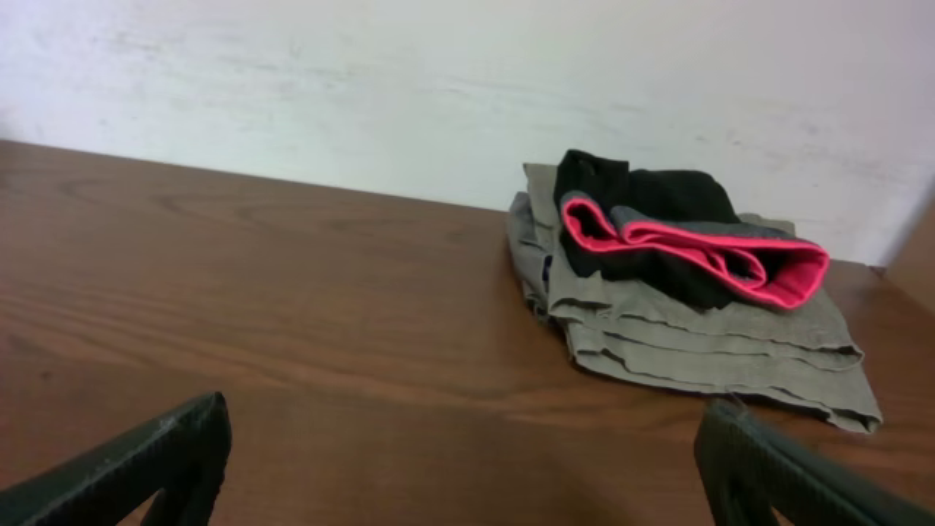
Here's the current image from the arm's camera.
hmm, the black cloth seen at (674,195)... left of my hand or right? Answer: right
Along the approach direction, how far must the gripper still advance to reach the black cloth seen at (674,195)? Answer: approximately 36.7 centimeters
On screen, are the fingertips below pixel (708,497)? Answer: no
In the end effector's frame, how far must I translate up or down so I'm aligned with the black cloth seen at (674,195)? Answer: down by 5.9 centimeters
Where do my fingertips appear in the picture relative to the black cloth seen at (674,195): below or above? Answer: below
